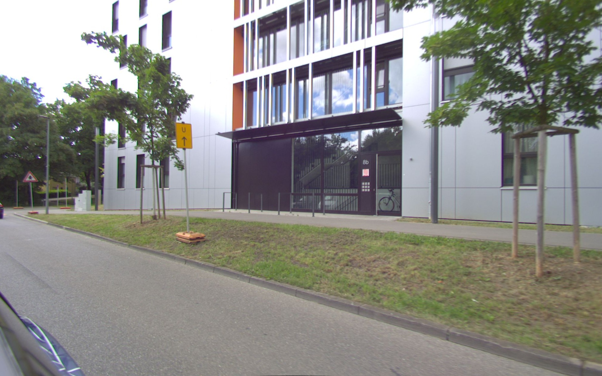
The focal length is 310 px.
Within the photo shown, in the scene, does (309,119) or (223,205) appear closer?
(309,119)

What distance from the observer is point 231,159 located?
627 inches

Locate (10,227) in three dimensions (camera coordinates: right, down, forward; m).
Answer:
(-12.00, 1.64, 13.14)

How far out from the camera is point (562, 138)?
8629 mm

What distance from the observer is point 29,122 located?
135 ft

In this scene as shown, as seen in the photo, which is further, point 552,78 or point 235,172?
point 235,172

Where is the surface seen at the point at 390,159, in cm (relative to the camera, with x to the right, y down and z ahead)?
(479, -135, 1593)

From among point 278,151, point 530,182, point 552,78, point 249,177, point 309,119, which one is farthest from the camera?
point 249,177

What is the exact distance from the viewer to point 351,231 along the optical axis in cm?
724

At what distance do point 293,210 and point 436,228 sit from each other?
698 cm

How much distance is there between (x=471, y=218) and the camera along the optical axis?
9867 mm

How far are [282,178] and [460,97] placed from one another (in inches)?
381

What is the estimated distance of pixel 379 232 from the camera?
275 inches

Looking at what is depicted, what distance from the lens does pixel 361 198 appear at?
1479 cm

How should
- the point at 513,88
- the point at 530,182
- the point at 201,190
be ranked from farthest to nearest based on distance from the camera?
1. the point at 201,190
2. the point at 530,182
3. the point at 513,88

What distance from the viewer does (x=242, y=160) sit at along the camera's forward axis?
15.6 metres

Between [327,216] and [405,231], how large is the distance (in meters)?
3.84

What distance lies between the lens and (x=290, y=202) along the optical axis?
13018 mm

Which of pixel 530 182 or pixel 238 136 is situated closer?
pixel 530 182

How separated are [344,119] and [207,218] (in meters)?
6.21

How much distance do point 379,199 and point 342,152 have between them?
11.5 feet

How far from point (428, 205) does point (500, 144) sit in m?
2.74

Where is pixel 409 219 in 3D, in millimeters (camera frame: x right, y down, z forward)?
(3457, 955, 9549)
